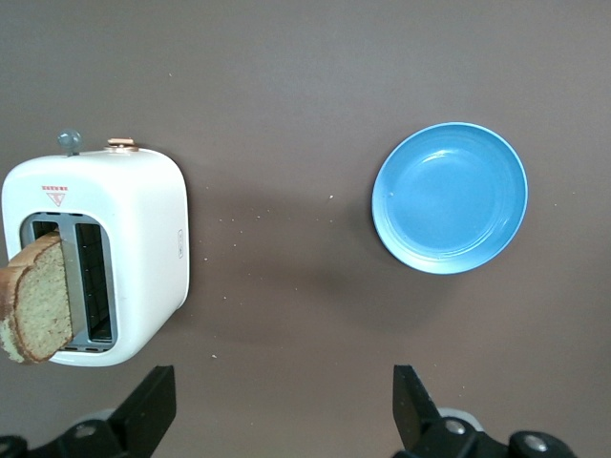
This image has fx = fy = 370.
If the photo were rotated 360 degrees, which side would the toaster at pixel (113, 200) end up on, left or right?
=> Left.
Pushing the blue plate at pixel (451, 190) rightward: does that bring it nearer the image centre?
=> No.
